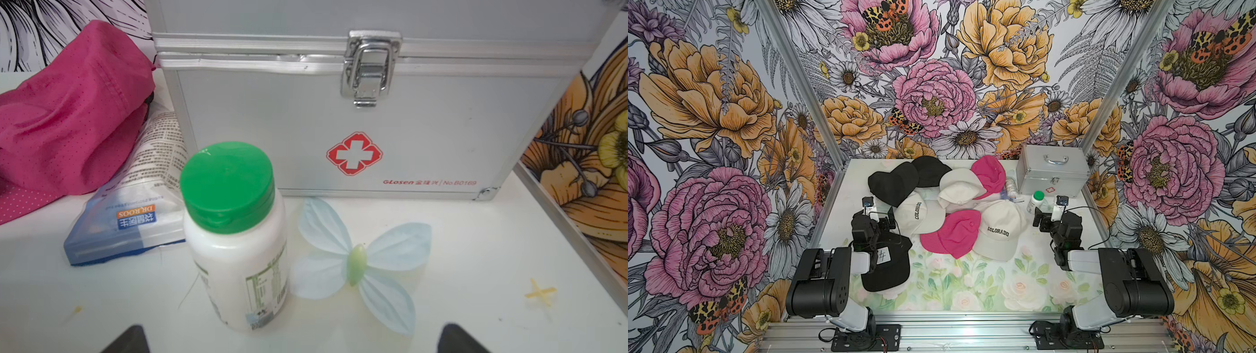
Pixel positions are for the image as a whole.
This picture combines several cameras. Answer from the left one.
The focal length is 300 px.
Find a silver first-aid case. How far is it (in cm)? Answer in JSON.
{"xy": [382, 106], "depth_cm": 20.2}
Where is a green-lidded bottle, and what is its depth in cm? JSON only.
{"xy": [239, 251], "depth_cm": 12.8}
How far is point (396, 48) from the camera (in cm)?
17.5
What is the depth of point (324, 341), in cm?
17.9
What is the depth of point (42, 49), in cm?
39.7
